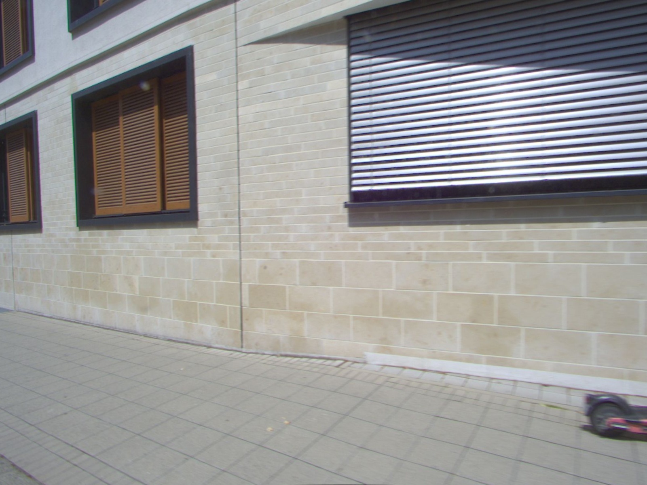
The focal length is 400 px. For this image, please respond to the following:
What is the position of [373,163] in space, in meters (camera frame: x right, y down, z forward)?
(0.50, -0.76, 3.92)

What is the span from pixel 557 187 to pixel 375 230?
1625 mm

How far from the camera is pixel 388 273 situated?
12.6 ft

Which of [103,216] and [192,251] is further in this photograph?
[103,216]

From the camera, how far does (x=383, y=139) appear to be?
3893mm

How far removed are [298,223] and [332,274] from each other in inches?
25.6

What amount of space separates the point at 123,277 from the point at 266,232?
9.20 feet

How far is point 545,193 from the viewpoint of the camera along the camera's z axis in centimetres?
315

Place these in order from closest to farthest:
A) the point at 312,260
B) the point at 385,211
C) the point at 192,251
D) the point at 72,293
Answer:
the point at 385,211, the point at 312,260, the point at 192,251, the point at 72,293

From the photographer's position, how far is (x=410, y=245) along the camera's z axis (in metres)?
3.73

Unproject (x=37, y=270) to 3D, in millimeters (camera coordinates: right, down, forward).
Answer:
(-5395, 525, 7783)

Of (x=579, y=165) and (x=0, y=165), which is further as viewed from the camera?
(x=0, y=165)

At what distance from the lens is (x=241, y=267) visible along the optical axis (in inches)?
182

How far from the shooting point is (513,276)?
336cm

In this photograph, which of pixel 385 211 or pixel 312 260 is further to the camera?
pixel 312 260

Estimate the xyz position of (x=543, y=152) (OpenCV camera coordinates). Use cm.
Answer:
(185, -73, 325)

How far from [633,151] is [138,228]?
18.9ft

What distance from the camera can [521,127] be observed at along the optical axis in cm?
334

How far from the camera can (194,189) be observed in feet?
16.3

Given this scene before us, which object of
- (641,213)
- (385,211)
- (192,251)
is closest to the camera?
(641,213)

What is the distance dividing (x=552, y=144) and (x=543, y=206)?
1.66 ft

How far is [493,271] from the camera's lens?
343cm

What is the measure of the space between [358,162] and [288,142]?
0.85m
